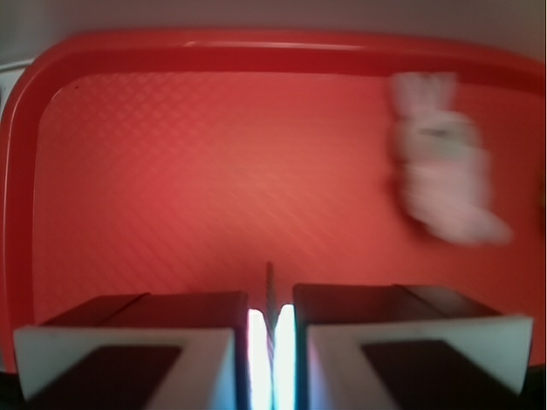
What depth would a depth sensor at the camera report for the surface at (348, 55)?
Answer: 168 millimetres
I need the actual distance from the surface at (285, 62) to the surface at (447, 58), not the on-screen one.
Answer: 104 millimetres
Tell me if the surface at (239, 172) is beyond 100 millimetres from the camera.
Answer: yes
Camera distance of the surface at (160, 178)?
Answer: 176 millimetres
